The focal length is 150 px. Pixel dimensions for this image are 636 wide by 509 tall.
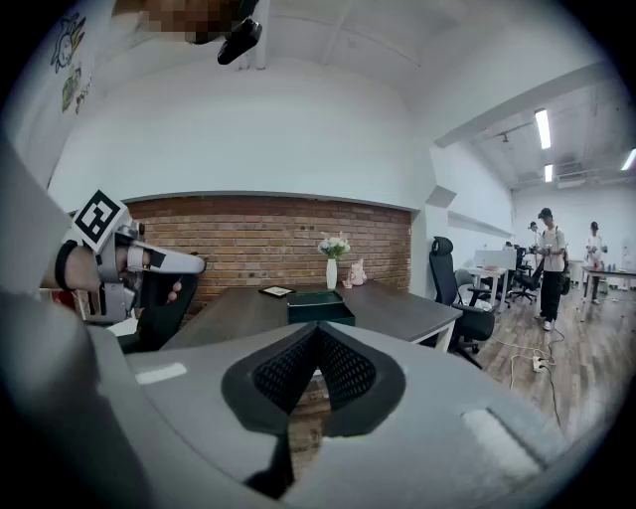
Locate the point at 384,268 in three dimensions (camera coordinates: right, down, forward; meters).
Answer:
(0.624, 0.194, 1.340)

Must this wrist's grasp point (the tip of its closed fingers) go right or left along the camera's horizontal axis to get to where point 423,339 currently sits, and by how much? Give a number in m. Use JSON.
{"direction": "right", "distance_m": 0.386}

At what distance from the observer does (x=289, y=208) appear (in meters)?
1.10

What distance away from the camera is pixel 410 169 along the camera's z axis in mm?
1253

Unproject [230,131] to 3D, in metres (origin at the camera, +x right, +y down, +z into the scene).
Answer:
(-0.637, -0.846, 0.831)

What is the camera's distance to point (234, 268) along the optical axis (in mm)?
998

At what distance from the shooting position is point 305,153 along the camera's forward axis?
0.98 meters

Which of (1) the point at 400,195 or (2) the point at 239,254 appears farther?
(1) the point at 400,195

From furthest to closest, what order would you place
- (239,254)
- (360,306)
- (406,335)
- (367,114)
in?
(367,114) → (239,254) → (360,306) → (406,335)

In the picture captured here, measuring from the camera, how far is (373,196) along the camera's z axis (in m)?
1.14

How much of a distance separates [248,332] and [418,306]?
0.77 m

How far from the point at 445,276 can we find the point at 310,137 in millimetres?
1629

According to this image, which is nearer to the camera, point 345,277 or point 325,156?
point 325,156

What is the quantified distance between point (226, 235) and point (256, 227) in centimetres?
23.3

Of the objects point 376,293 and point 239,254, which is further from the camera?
point 239,254

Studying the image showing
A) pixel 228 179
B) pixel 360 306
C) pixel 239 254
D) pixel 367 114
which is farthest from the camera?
pixel 367 114

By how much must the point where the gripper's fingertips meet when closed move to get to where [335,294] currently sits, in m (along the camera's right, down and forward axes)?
(0.091, 0.172, 0.597)

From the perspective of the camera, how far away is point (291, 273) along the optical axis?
3.648 ft

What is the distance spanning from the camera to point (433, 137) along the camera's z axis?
3.441 ft

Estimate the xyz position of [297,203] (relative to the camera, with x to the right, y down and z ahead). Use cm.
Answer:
(-15.6, -34.5, 111.6)

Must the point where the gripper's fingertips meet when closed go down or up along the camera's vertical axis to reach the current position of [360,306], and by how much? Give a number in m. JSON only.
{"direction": "down", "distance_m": 0.239}

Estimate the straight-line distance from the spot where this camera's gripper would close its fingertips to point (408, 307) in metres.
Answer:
0.75

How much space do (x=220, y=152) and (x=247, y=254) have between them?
2.488 feet

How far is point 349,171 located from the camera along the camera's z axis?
1074 millimetres

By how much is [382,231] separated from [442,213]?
768 mm

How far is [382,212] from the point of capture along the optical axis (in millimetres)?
1324

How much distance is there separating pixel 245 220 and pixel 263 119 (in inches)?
30.92
